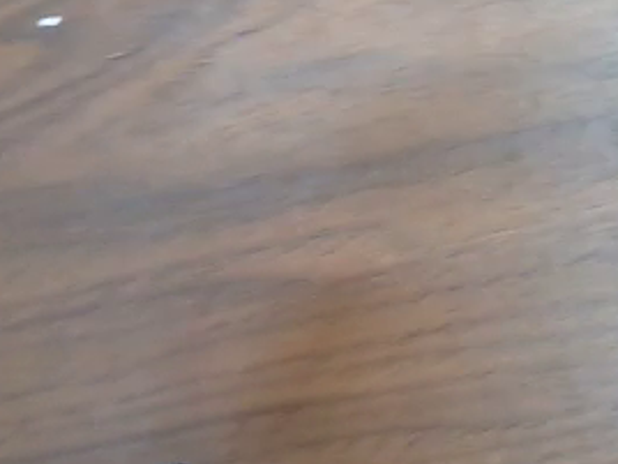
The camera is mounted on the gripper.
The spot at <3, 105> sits 174mm from the camera.
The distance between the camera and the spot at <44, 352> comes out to 179mm.
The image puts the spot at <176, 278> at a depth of 174mm.
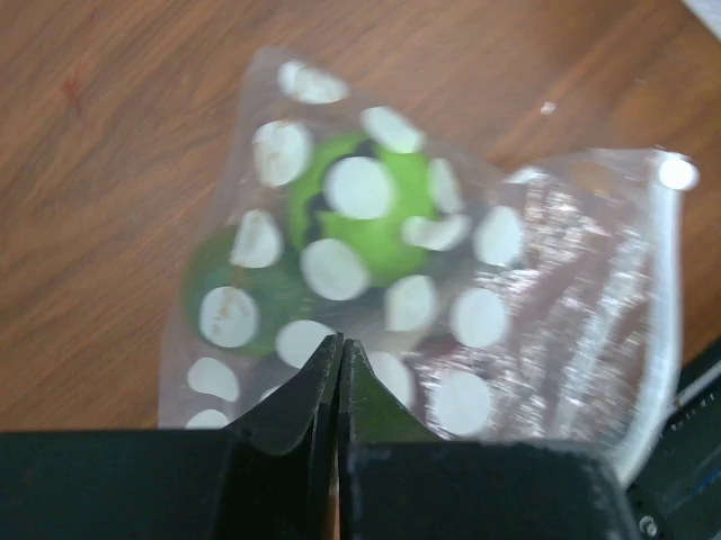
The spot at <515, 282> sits 214mm from the camera.
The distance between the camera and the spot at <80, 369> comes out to 271mm.
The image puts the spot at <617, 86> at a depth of 286mm.
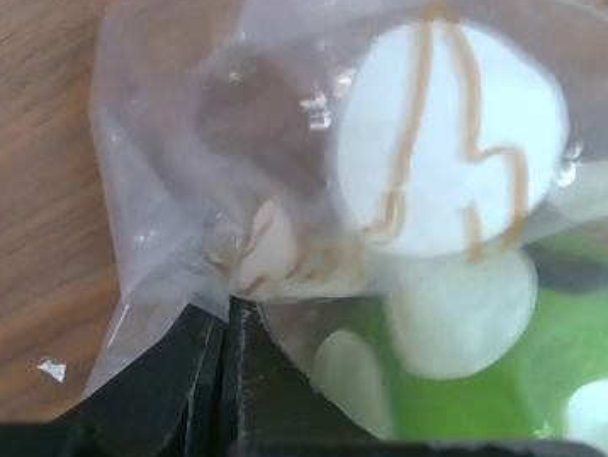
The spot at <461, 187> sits 130mm from the camera.
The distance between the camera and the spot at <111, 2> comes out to 129mm.
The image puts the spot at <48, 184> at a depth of 147mm.
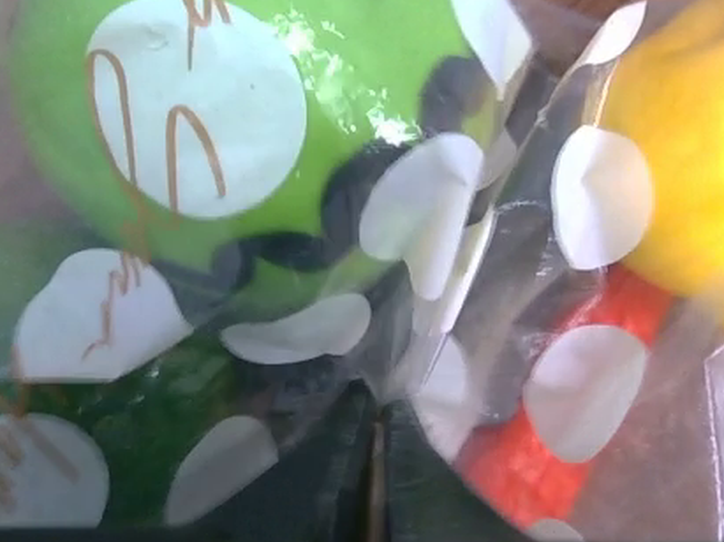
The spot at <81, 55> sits 96mm from the camera.
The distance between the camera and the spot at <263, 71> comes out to 100mm.
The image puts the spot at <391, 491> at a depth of 88mm.
